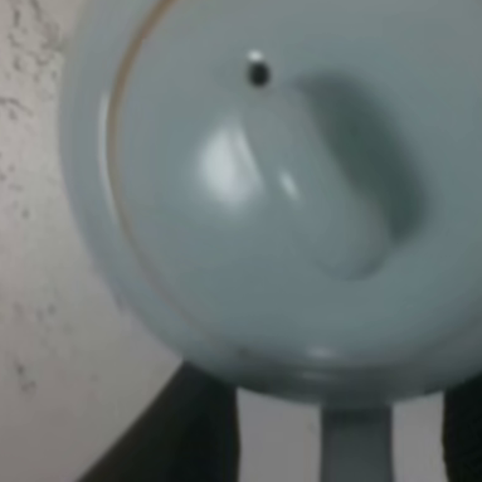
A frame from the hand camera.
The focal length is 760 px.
TCP correction for the handle at pixel column 344, row 230: Right 0.000 m; up 0.041 m
